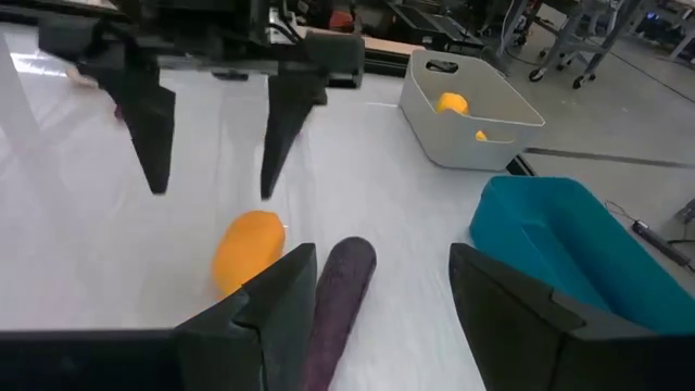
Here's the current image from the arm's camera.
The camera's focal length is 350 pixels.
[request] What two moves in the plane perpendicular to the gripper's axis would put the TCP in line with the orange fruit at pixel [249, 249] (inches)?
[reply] Left 3.3 in, down 2.8 in.
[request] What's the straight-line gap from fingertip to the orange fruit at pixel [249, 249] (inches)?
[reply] 6.8 in.
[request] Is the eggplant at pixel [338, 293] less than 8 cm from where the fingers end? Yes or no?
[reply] No.
